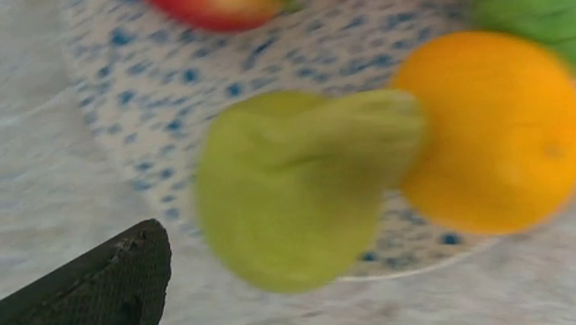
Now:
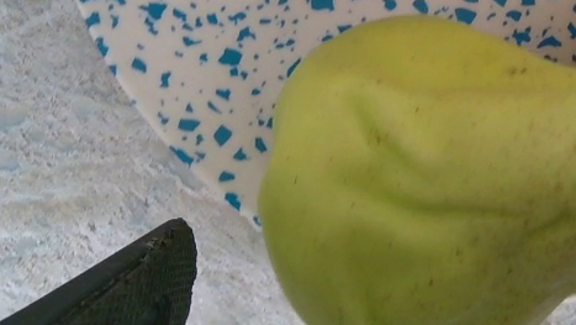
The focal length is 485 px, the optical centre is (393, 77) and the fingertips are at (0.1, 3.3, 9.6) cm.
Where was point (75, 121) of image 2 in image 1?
[61, 172]
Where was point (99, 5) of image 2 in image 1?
[90, 93]
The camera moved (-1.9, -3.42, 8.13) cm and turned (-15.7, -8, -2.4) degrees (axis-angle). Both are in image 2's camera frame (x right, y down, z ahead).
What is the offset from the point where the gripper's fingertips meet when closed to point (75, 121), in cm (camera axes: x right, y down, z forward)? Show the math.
Same point in image 1: (61, 172)
Lens distortion: small
Without the rotation = (61, 172) rotated by (15.7, 8, 2.4) degrees = (155, 24)
Parallax in y = 24 - 121 = -97 px
Pixels from centre = 24 - 77 = -53 px
Depth = (focal length * move down - pixels from centre * move ahead) / parallax = (485 * (-3.42) - (-53) * 8.13) / (-97) = (-1658.7 - (-430.89)) / (-97) = -1227.81 / (-97) = 12.7 cm
Right of the camera = (x - centre x) * depth / focal length = (75 - 393) * 12.7 / 485 = -8.3 cm
Down from the camera = (y - centre y) * depth / focal length = (121 - 77) * 12.7 / 485 = 1.2 cm
Offset = (right, down, depth) - fingertips = (-8.3, 1.2, 12.7) - (0.1, 3.3, 9.6) = (-8.4, -2.1, 3.1) cm
If I closed now, would that point be between the fingertips? no
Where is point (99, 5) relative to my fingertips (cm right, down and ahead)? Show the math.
Same point in image 1: (90, 93)
Lens distortion: small
Without the rotation = (90, 93) rotated by (15.7, 8, 2.4) degrees = (172, -50)
Parallax in x = 172 - 99 = 73 px
Pixels from centre = 172 - 393 = -221 px
Depth = (focal length * move right - pixels from centre * move ahead) / parallax = (485 * (-1.9) - (-221) * 8.13) / 73 = (-921.5 - (-1796.73)) / 73 = 875.23 / 73 = 12.0 cm
Right of the camera = (x - centre x) * depth / focal length = (99 - 393) * 12.0 / 485 = -7.3 cm
Down from the camera = (y - centre y) * depth / focal length = (5 - 77) * 12.0 / 485 = -1.8 cm
Offset = (right, down, depth) - fingertips = (-7.3, -1.8, 12.0) - (0.1, 3.3, 9.6) = (-7.4, -5.1, 2.4) cm
If I closed now, would that point be between the fingertips? no
